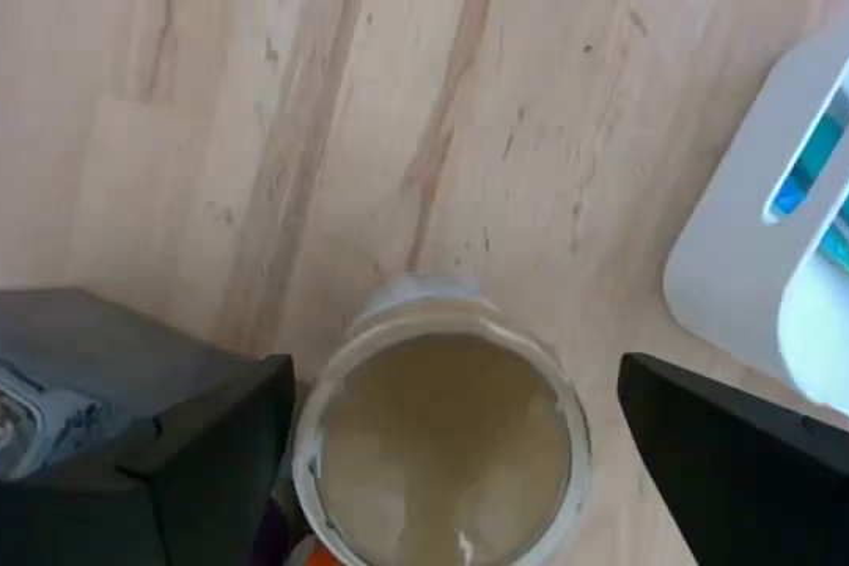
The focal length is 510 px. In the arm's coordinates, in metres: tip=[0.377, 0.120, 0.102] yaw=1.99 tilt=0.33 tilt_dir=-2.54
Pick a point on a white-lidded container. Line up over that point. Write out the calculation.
White-lidded container: pixel (426, 313)
Where the gripper would land: (455, 372)
Gap right in the picture ≈ -0.006 m
Gap up in the picture ≈ 0.014 m
Picture right, in the arm's axes = (cos(yaw), sin(yaw)) = (cos(1.99), sin(1.99)) = (-0.407, 0.913)
Picture up, in the arm's axes = (-sin(yaw), cos(yaw)) = (-0.913, -0.407)
Move = gap right * picture right + gap up * picture up = -0.006 * (-0.407, 0.913) + 0.014 * (-0.913, -0.407) = (-0.010, -0.011) m
Goal = tip + move = (0.377, 0.120) + (-0.010, -0.011) = (0.367, 0.109) m
Distance to move = sqrt((-0.010)^2 + (-0.011)^2) = 0.015 m
Lined up already (within 0.02 m)? 0.015 < 0.02, so yes
